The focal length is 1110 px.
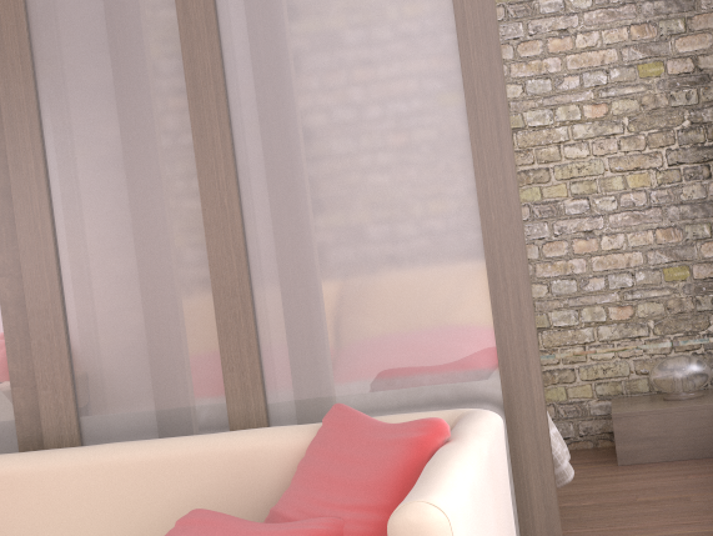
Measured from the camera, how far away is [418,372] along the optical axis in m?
2.74

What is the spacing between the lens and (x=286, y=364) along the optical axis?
9.23ft

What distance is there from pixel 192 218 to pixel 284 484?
0.76m

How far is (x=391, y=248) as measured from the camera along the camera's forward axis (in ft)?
8.97

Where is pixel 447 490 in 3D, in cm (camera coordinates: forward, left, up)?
(179, -15, -36)

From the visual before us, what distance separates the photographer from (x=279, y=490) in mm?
2559

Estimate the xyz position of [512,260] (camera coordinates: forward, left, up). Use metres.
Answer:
(2.66, -0.38, 0.02)

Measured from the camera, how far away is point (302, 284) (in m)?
2.79

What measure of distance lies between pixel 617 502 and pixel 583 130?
189 cm

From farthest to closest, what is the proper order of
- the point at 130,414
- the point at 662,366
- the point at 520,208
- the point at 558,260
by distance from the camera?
the point at 558,260, the point at 662,366, the point at 130,414, the point at 520,208

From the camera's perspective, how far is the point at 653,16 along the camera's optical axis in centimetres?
527

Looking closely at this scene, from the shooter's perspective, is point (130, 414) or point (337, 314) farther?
point (130, 414)

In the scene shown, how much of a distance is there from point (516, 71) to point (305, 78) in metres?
2.87

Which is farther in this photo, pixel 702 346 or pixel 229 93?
pixel 702 346

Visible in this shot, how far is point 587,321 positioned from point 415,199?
291cm

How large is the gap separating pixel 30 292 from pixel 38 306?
0.04m

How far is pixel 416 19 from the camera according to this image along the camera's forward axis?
2.69 meters

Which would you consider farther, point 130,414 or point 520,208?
point 130,414

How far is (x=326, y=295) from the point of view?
9.12ft

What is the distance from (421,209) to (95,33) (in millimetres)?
989

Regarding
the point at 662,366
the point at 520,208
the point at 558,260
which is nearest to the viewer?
the point at 520,208

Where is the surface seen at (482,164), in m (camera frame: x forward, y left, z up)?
(2.66, -0.31, 0.25)

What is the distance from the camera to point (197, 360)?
2917 mm
